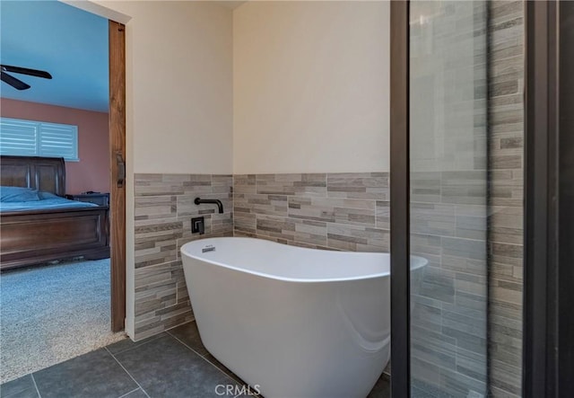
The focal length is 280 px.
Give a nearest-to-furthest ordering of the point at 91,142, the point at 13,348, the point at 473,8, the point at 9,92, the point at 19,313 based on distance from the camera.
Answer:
the point at 473,8 < the point at 13,348 < the point at 19,313 < the point at 9,92 < the point at 91,142

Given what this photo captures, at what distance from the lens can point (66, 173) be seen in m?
5.38

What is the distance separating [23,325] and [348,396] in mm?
2385

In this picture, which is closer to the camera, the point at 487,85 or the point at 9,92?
the point at 487,85

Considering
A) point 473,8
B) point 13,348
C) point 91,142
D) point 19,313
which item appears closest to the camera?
point 473,8

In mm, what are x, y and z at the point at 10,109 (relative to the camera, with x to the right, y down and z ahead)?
(-4765, -1544, 4863)

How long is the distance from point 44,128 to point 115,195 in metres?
4.76

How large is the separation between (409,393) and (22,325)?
2.67 m

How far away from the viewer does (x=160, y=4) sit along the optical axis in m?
2.03

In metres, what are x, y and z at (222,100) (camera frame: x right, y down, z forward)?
(-0.56, -0.86, 2.45)

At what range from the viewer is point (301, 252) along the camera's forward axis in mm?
1886

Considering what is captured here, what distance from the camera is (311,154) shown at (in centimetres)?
196

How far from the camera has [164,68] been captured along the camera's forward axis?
2066 millimetres

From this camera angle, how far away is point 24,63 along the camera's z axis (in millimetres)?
3672

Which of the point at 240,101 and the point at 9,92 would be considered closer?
the point at 240,101

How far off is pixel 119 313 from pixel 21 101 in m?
5.22

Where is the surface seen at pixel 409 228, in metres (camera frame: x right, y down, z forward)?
(0.36, 0.09, 0.83)

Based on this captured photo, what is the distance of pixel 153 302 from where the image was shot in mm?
2020

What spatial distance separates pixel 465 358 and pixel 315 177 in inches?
49.4

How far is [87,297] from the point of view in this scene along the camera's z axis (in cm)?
258

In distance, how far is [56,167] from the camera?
513 centimetres

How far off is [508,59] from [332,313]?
1145 mm

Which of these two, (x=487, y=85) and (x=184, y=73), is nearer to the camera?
(x=487, y=85)
